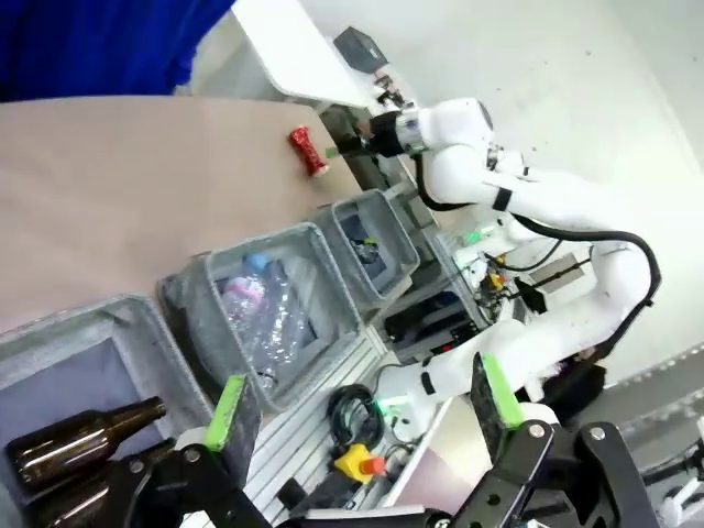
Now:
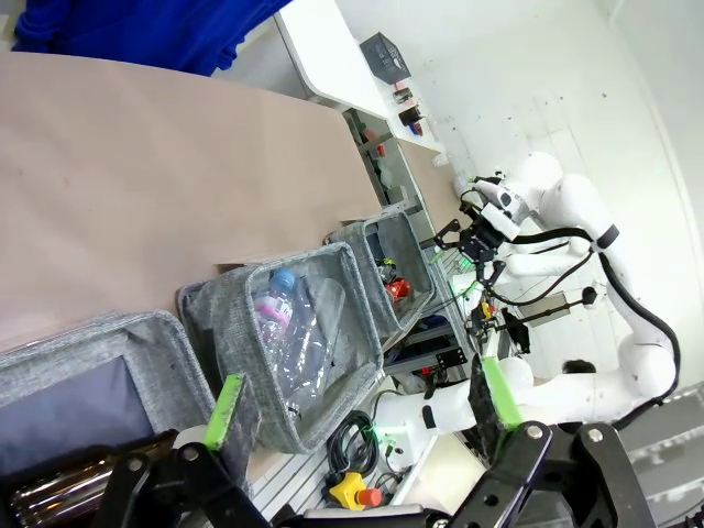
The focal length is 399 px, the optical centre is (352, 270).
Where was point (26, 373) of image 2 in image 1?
[30, 356]
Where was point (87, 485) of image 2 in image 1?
[82, 443]
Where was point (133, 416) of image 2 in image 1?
[122, 387]
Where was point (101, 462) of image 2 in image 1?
[93, 424]
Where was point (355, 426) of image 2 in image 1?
[357, 400]
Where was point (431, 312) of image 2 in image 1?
[440, 289]
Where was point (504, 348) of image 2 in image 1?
[519, 316]
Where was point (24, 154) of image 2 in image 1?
[16, 184]
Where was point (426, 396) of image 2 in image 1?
[424, 364]
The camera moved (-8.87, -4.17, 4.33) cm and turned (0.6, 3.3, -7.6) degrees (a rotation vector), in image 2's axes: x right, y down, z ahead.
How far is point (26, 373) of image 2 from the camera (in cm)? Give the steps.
In image 1: (30, 356)
Lens distortion: too large to triangulate
Depth: about 25.2 cm
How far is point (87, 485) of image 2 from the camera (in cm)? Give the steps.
In image 1: (82, 443)
Lens distortion: too large to triangulate
Depth: about 24.9 cm
